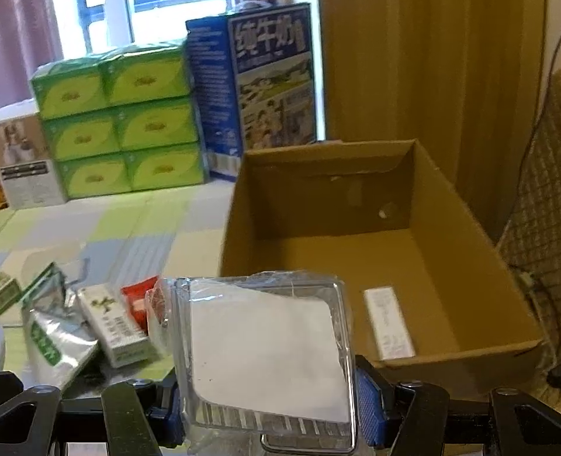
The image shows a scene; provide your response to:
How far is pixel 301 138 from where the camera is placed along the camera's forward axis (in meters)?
0.821

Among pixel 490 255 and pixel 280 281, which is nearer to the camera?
pixel 280 281

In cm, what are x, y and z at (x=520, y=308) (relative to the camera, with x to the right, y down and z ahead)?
(16.5, 5.3, 26.5)

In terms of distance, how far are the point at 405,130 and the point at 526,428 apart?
85.1cm

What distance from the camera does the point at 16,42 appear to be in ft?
4.477

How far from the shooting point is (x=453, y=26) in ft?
2.468

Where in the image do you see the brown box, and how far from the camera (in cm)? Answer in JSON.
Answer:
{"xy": [350, 228], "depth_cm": 57.0}

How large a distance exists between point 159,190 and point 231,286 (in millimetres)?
635

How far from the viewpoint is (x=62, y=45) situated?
54.99 inches

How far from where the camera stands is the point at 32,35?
4.484 feet

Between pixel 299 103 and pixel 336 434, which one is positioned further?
pixel 299 103

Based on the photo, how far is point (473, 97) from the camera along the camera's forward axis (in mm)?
835

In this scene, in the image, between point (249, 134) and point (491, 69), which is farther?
point (491, 69)

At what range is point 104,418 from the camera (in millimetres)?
80

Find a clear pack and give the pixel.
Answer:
(269, 356)

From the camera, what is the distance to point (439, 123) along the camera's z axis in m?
0.860

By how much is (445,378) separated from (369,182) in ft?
1.070

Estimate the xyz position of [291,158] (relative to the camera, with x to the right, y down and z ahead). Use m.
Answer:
(0.013, -0.082, 0.518)

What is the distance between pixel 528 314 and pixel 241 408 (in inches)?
8.86
